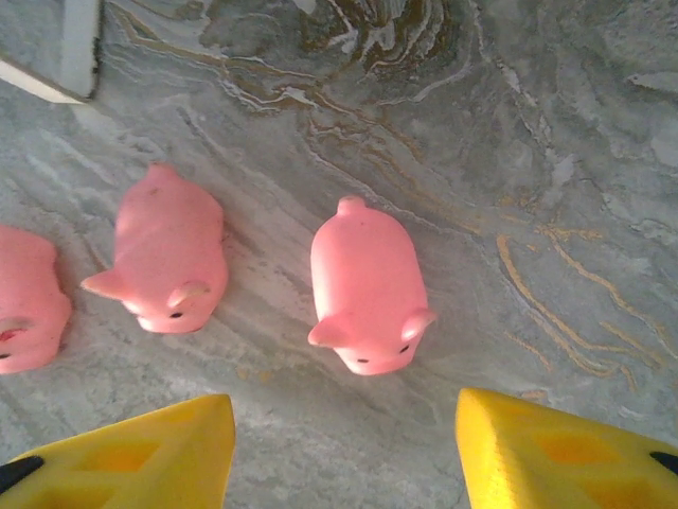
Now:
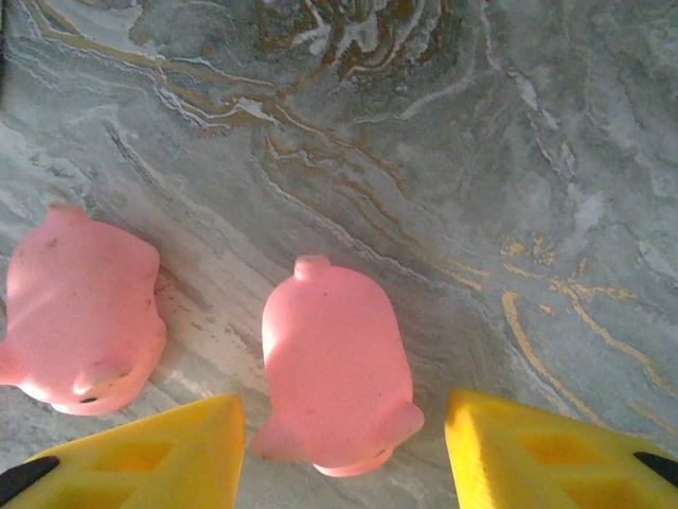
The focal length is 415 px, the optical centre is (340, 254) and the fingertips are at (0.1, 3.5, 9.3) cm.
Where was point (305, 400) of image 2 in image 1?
[347, 304]
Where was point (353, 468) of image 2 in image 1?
[382, 364]
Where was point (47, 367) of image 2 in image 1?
[148, 285]
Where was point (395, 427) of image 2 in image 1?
[416, 326]
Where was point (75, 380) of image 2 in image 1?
[170, 295]
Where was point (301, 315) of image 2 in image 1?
[344, 239]
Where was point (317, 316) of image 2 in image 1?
[356, 240]
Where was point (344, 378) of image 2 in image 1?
[377, 287]
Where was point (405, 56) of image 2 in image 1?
[416, 53]
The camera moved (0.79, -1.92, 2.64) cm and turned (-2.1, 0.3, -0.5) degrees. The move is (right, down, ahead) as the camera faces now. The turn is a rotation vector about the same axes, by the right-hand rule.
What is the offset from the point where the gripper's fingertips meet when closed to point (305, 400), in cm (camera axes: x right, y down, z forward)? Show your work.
In image 1: (347, 304)
Lens distortion: small
Without the rotation = (347, 304) rotated by (2.1, -0.3, 0.5) degrees = (344, 289)
Parallax in y = 289 - 400 = -111 px
Pixels from centre = 289 - 254 = 35 px
Depth = (focal length * move down - pixels from centre * move ahead) / parallax = (415 * (-1.92) - 35 * 2.64) / (-111) = (-796.8 - 92.4) / (-111) = -889.2 / (-111) = 8.0 cm
Right of the camera = (x - centre x) * depth / focal length = (305 - 340) * 8.0 / 415 = -0.7 cm
Down from the camera = (y - centre y) * depth / focal length = (400 - 254) * 8.0 / 415 = 2.8 cm
From the fingertips = (right, down, depth) - fingertips = (-0.7, 2.8, 8.0) - (0.1, 3.5, 9.3) = (-0.8, -0.7, -1.3) cm
Would the fingertips close on that exact spot? maybe
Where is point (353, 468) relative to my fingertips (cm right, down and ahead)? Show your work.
In image 1: (382, 364)
Lens distortion: small
Without the rotation = (382, 364) rotated by (2.1, -0.3, 0.5) degrees = (379, 348)
Parallax in y = 348 - 468 = -120 px
Pixels from centre = 348 - 254 = 94 px
Depth = (focal length * move down - pixels from centre * move ahead) / parallax = (415 * (-1.92) - 94 * 2.64) / (-120) = (-796.8 - 248.16) / (-120) = -1044.96 / (-120) = 8.7 cm
Right of the camera = (x - centre x) * depth / focal length = (353 - 340) * 8.7 / 415 = 0.3 cm
Down from the camera = (y - centre y) * depth / focal length = (468 - 254) * 8.7 / 415 = 4.5 cm
From the fingertips = (right, down, depth) - fingertips = (0.3, 4.5, 8.7) - (0.1, 3.5, 9.3) = (0.2, 1.0, -0.6) cm
Would the fingertips close on that exact spot? yes
